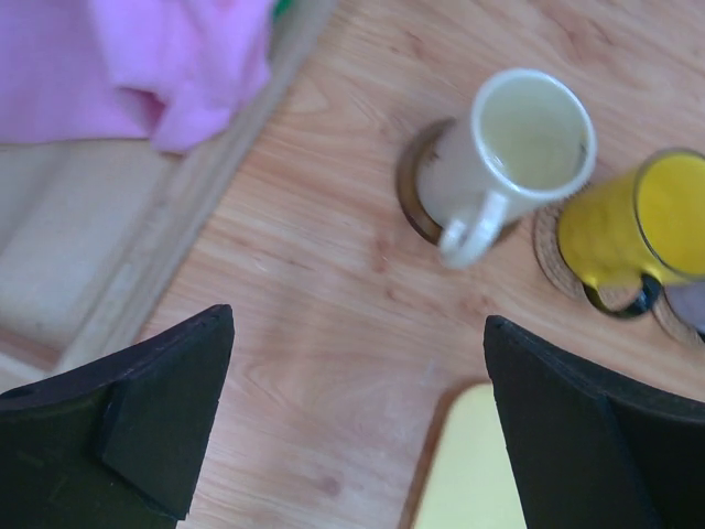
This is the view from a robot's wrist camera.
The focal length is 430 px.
Depth estimate for the surface at 23,204, please. Use centimeters.

27

Between the surface at 241,97 and the surface at 23,204, what's the distance? Use centimeters.

16

Which is at a greater distance from the camera, the surface at 597,174 or the surface at 269,503?

surface at 597,174

Roughly how far is the surface at 550,382 from the surface at 269,503 in the actual scene? Use centimeters.

25

The surface at 241,97 is how far from the camera? Use centimeters.

24

